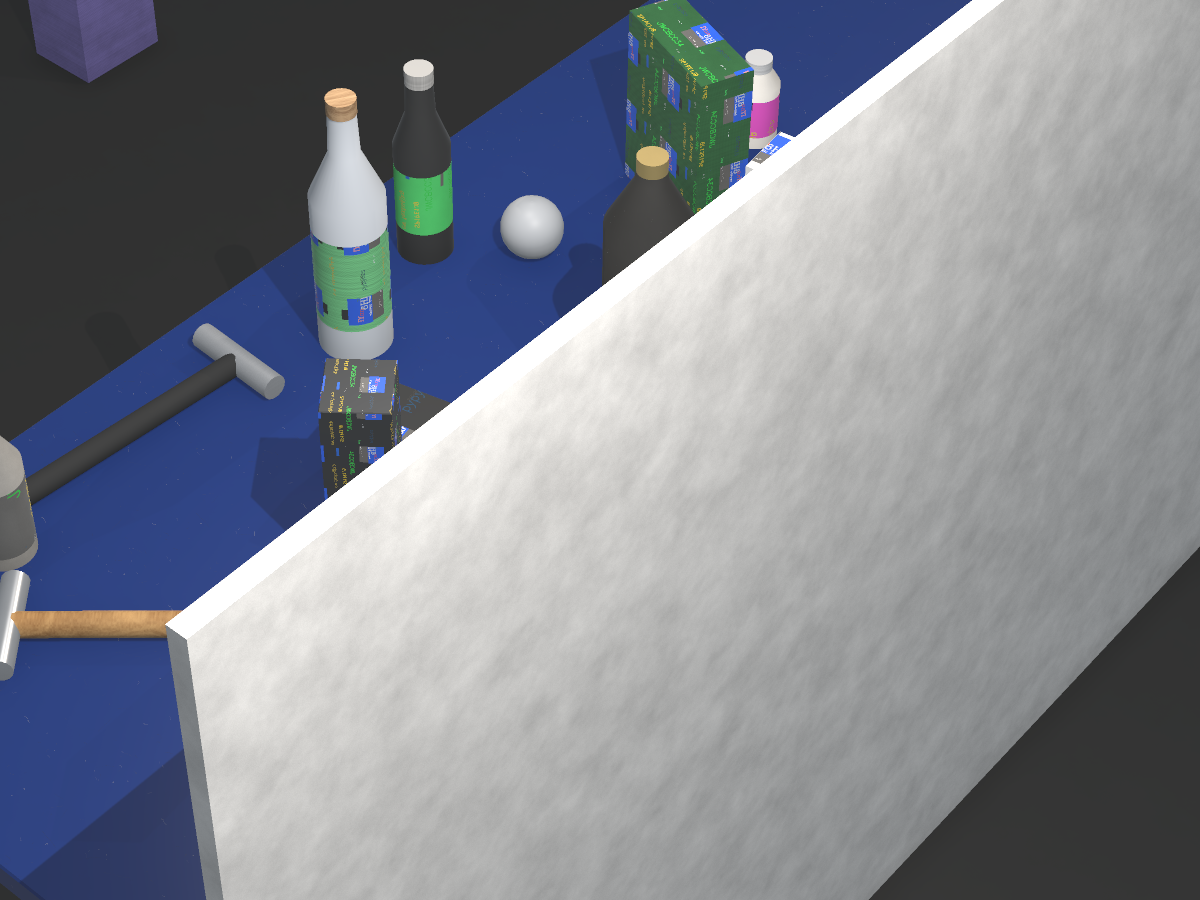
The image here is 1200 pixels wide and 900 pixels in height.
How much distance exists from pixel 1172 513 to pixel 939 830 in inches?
20.54

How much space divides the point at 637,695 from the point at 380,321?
0.540 metres

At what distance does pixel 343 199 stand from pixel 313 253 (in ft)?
0.294

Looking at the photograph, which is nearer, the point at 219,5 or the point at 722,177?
the point at 722,177

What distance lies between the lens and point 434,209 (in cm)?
273.3

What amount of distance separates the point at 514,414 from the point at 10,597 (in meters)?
0.697

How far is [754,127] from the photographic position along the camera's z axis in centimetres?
290.9

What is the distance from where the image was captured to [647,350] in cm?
203.0

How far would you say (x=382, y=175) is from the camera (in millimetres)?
4078

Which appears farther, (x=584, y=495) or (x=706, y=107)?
(x=706, y=107)

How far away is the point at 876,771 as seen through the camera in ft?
9.593

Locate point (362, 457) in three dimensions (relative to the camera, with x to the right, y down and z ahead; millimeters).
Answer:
(-211, 7, 2353)

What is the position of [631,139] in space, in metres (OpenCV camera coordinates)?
(0.034, -0.334, 2.850)

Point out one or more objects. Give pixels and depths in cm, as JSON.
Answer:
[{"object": "box", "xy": [687, 100], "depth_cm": 269.3}, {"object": "bottle", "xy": [349, 241], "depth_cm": 256.3}]

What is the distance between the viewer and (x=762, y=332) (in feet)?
7.133

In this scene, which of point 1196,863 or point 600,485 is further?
point 1196,863

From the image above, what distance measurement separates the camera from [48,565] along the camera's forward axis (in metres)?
2.466

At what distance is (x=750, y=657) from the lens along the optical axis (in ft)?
8.143
